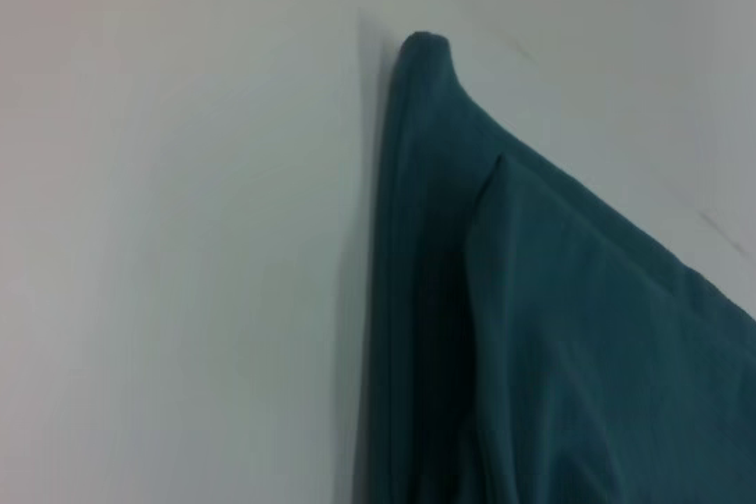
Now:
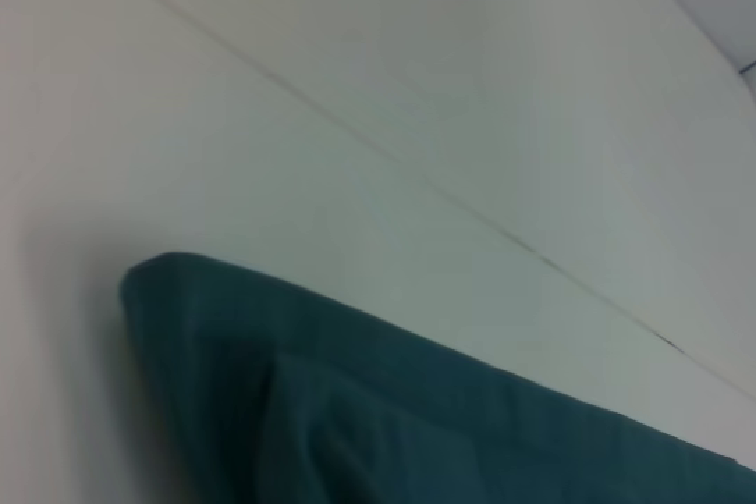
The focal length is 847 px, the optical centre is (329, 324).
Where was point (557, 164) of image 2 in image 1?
[748, 154]
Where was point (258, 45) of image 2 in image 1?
[502, 14]
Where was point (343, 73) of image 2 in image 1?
[569, 46]
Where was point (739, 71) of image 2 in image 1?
out of view
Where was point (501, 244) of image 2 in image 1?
[700, 226]
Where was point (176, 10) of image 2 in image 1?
out of view
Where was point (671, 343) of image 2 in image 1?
out of view
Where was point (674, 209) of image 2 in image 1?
out of view
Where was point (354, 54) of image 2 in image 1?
[578, 30]
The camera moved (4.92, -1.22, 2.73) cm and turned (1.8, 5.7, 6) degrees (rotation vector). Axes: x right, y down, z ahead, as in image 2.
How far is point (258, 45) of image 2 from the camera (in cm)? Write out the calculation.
In image 1: (502, 14)
Lens distortion: small
Corrected for the turn = (502, 14) rotated by (-1.8, -5.7, -6) degrees = (383, 36)
Parallax in x = 383 - 258 = 125 px
Pixels from centre = 383 - 329 = 54 px
Depth = (focal length * move right - pixels from centre * move ahead) / parallax = (847 * 4.92 - 54 * 2.73) / 125 = (4167.24 - 147.42) / 125 = 4019.82 / 125 = 32.2 cm
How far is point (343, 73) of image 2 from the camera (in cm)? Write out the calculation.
In image 1: (569, 46)
Lens distortion: small
Corrected for the turn = (569, 46) rotated by (-1.8, -5.7, -6) degrees = (451, 62)
Parallax in x = 451 - 343 = 108 px
Pixels from centre = 451 - 329 = 122 px
Depth = (focal length * move right - pixels from centre * move ahead) / parallax = (847 * 4.92 - 122 * 2.73) / 108 = (4167.24 - 333.06) / 108 = 3834.18 / 108 = 35.5 cm
